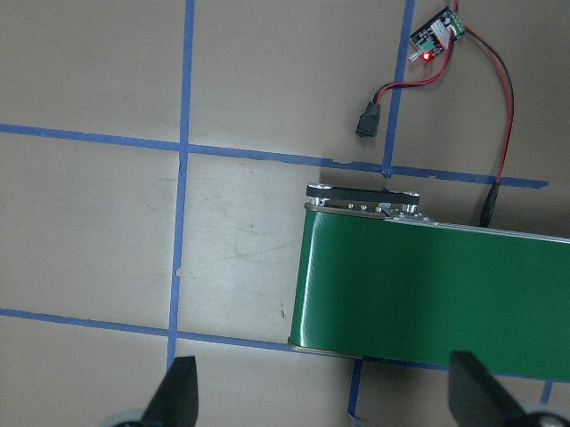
At what distance from the camera does the surface at (196, 96) appear (millimeters)?
=> Around 476 millimetres
Of the two, the surface at (532, 238) and the surface at (270, 154), which is closest to the camera?
=> The surface at (532, 238)
Of the surface at (328, 204) and the surface at (242, 207), which one is farther from the camera?
=> The surface at (242, 207)
Find the distance between the surface at (328, 204) and the surface at (453, 104). Answer in millimeters.
=> Around 186 millimetres
Report the depth value at the surface at (453, 104). Answer in millimeters.
=> Around 463 millimetres
What is the true 3D distance from the surface at (181, 148) to the surface at (532, 238) (millimeters)?
=> Around 392 millimetres
Compute the depth of the surface at (181, 148) in camera coordinates. Answer in millimeters.
=> Around 488 millimetres
Measure the straight-line distance from the surface at (242, 207) to the surface at (270, 154). Answer in millimeters.
=> Around 72 millimetres
